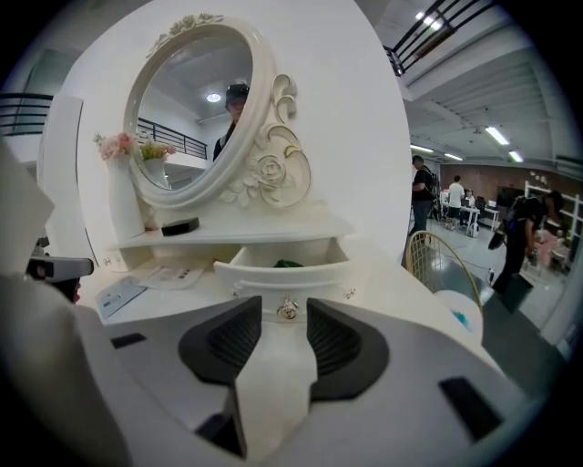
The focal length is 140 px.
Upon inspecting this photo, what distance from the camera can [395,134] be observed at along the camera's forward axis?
0.263m

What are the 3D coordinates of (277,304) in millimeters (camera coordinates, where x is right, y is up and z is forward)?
(-10, -76, 138)

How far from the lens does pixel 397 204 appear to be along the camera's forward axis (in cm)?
32.1

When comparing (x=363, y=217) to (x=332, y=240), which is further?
(x=363, y=217)

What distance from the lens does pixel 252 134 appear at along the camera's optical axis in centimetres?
24.7

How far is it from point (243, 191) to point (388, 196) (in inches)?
14.44

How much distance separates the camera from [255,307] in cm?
8.9

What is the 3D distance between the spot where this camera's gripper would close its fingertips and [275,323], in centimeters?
7.3

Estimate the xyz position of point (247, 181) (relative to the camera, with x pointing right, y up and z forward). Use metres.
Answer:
(-0.088, 0.115, 0.289)

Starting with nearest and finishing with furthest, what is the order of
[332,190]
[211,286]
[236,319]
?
[236,319] → [211,286] → [332,190]

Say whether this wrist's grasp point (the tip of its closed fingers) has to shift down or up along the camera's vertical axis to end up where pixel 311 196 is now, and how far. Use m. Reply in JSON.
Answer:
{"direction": "up", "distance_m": 0.134}

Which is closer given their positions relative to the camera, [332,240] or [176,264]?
[332,240]

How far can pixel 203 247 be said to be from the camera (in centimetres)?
32.1

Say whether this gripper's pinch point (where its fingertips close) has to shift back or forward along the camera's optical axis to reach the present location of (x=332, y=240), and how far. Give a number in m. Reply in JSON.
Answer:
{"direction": "forward", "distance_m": 0.100}

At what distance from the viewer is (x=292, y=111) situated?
0.239 metres

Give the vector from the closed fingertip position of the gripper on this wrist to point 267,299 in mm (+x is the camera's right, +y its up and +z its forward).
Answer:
(-14, -17, 30)

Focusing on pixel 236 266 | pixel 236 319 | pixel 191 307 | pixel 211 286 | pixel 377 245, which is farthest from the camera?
pixel 377 245

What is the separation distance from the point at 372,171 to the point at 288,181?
208 millimetres

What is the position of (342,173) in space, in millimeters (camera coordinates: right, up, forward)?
(123, 135, 283)

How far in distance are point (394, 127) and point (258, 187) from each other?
39.9 cm

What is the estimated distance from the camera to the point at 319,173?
28.0cm

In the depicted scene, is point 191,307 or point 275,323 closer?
point 275,323

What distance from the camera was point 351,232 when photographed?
18.7 cm

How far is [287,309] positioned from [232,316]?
87mm

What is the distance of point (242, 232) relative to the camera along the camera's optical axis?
207mm

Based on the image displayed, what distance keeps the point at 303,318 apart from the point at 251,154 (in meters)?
0.310

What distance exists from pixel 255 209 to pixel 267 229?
113mm
